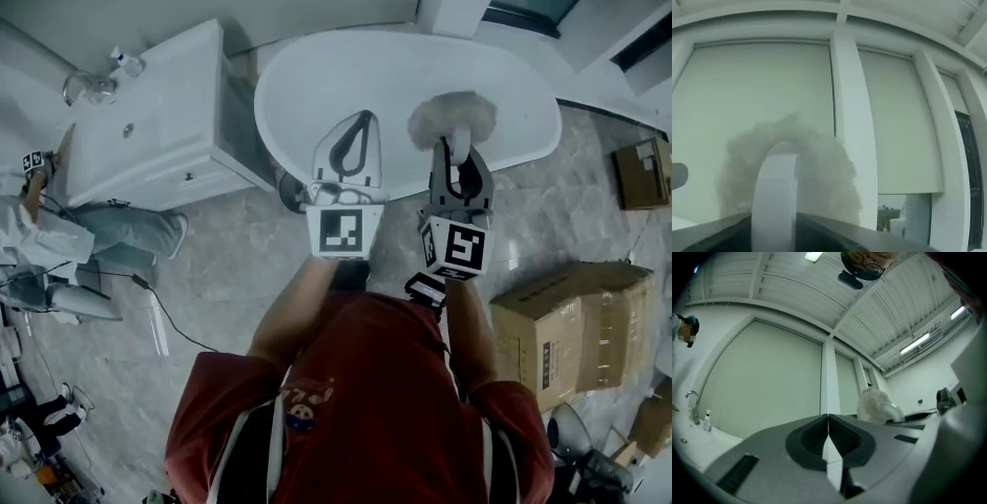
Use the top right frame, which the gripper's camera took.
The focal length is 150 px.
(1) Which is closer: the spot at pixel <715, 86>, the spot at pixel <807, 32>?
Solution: spot at pixel <715, 86>
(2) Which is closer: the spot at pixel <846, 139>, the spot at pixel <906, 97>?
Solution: spot at pixel <846, 139>
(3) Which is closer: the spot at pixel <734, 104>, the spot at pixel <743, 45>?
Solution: spot at pixel <734, 104>
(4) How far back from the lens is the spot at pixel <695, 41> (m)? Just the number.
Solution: 1.169
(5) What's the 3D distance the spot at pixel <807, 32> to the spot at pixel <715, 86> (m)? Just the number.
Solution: 1.115
